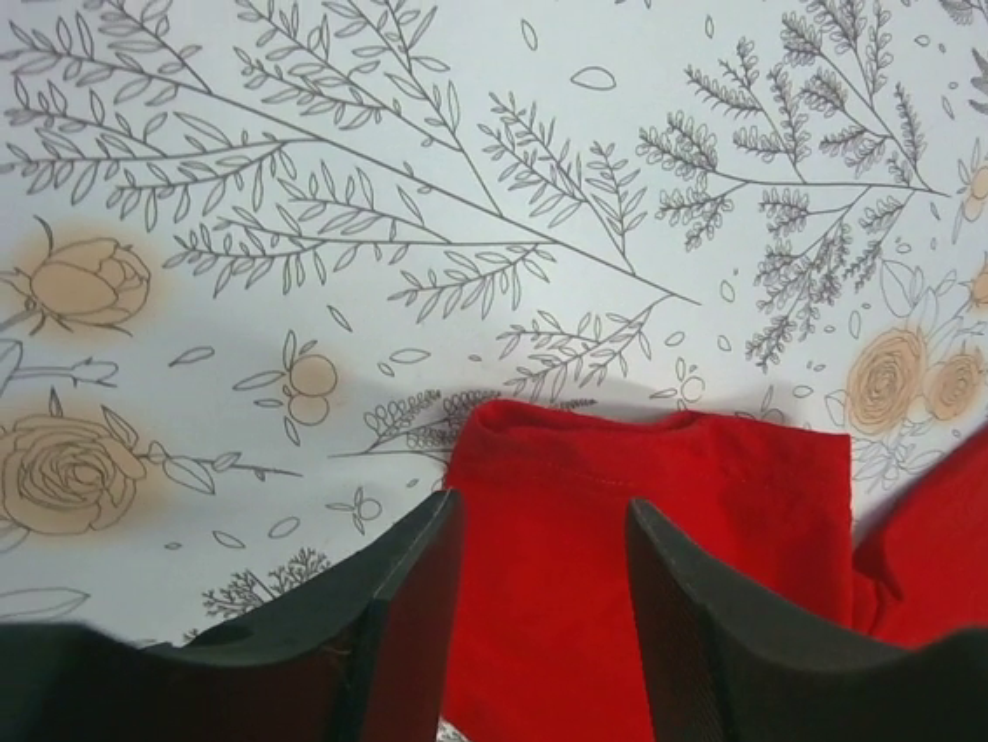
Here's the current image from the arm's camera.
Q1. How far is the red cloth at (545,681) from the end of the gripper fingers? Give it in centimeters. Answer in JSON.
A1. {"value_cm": 8.4}

